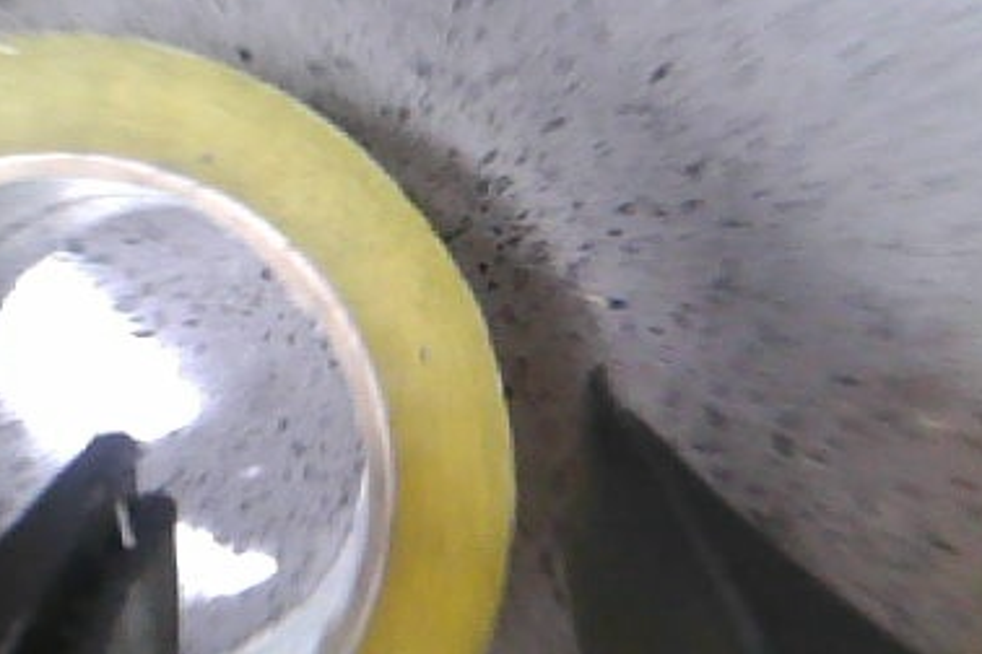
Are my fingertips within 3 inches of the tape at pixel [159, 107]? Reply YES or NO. YES
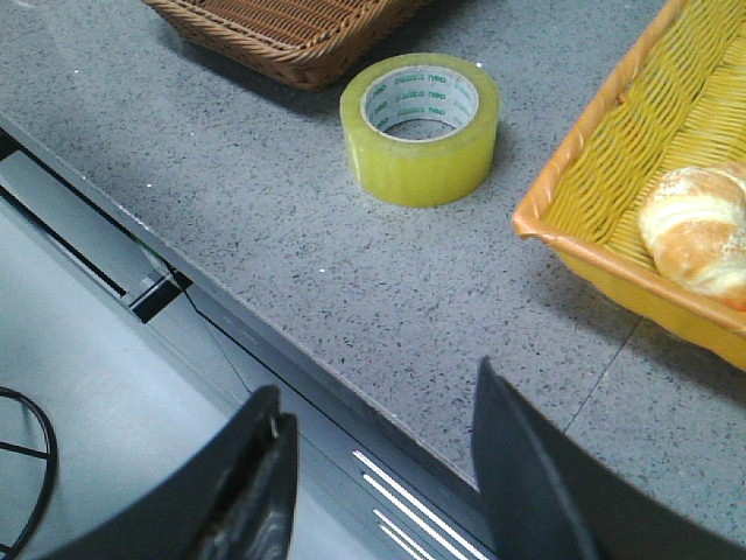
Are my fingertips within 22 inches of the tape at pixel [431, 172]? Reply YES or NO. YES
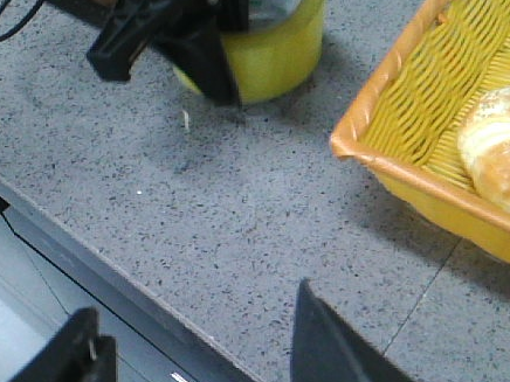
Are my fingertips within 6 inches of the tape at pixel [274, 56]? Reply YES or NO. NO
